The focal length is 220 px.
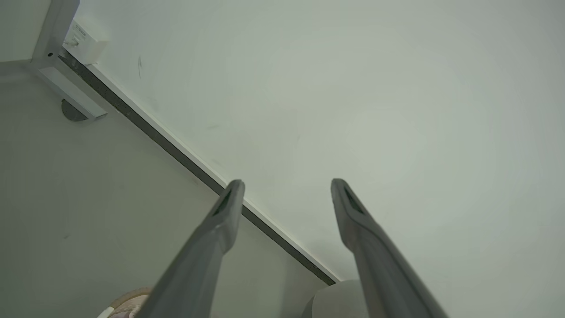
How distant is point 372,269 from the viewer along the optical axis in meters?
0.066

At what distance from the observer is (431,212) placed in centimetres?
75.0

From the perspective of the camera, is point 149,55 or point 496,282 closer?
point 149,55

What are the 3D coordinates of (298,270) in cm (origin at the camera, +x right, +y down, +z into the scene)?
(6.4, 42.6, 90.1)

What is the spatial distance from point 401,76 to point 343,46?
173mm

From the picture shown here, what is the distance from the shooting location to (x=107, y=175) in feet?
1.788

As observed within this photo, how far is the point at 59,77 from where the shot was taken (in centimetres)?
50.2

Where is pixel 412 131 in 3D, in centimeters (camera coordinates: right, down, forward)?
(37.9, -10.9, 62.1)

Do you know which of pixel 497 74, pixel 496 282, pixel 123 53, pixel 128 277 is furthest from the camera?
pixel 496 282

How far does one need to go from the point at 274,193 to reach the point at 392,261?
0.722 m

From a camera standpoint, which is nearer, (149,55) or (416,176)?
(149,55)

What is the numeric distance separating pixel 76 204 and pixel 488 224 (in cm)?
124.4

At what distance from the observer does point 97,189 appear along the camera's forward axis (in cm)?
50.9

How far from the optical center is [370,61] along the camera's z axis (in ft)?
1.791

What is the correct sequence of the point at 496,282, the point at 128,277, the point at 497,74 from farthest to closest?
the point at 496,282 > the point at 497,74 > the point at 128,277

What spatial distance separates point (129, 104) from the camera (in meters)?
0.653

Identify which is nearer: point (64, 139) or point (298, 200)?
point (64, 139)

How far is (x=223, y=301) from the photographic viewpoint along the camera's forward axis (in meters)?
0.581

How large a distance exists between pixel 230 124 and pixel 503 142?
0.818m

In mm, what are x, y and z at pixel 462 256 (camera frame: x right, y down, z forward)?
(721, 354, 836)

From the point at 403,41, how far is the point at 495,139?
1.337ft

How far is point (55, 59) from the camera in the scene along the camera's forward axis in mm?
487

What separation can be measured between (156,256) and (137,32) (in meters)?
0.599
